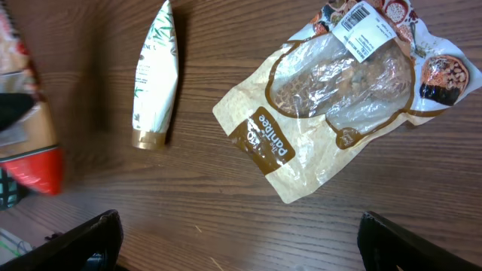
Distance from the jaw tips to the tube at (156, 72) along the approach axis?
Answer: 27.1 centimeters more.
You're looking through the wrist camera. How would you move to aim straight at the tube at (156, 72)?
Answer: About 11.6 centimeters left and 0.9 centimeters up.
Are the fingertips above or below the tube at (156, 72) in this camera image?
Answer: In the camera image, the fingertips are below the tube at (156, 72).
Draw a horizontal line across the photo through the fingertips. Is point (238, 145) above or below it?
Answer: Point (238, 145) appears above the fingertips in the photo.
